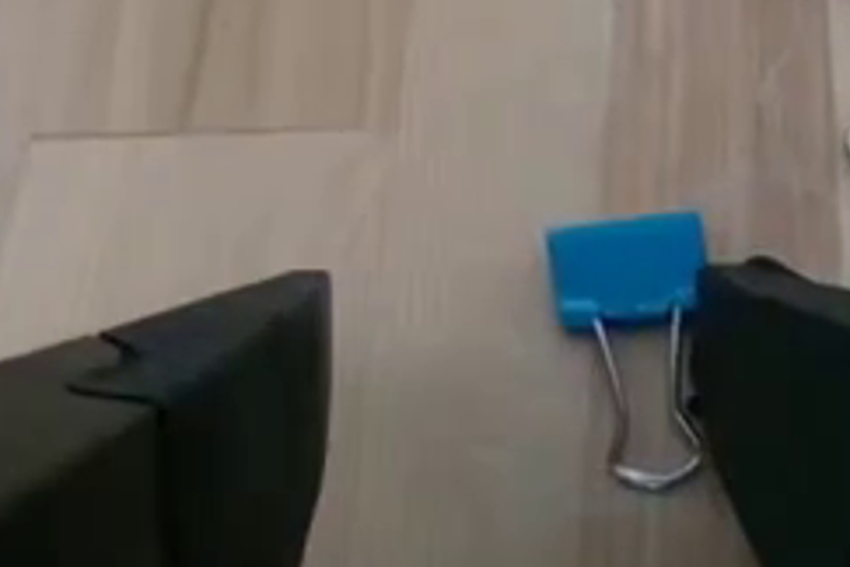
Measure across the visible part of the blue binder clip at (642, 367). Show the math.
Physical span: about 2.4 cm
Edge pixels: (623, 222), (659, 493)
Apparent span = sqrt((659 - 623)^2 + (493 - 222)^2) = 273 px
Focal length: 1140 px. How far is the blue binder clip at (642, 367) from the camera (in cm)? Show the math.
Distance from the camera = focal length * physical span / apparent span = 1140 * 2.4 / 273 = 10.0 cm
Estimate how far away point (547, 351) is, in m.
0.107
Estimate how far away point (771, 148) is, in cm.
11.0
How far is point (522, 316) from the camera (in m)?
0.109
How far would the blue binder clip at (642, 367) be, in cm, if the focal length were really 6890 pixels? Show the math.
Distance from the camera = focal length * physical span / apparent span = 6890 * 2.4 / 273 = 60.6 cm
